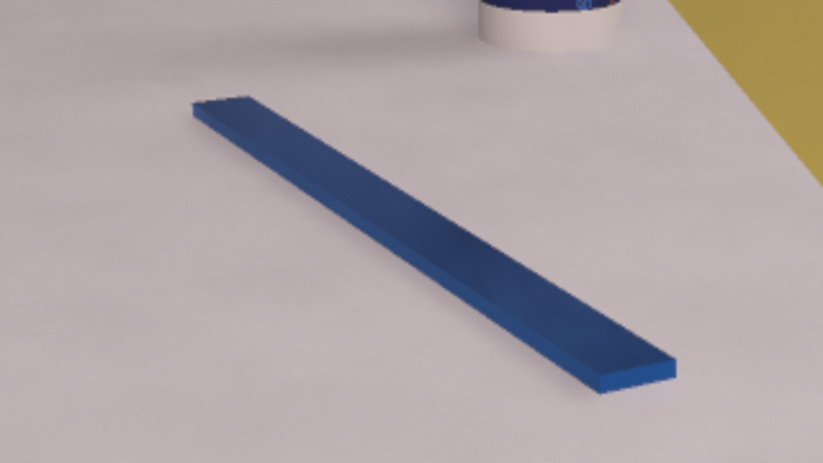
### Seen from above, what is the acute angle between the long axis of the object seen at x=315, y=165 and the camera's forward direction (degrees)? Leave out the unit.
25

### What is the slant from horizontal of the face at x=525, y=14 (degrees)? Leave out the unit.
89

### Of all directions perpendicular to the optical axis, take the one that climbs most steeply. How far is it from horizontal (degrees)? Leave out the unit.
71

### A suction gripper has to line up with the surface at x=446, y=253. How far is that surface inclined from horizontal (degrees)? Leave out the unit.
1

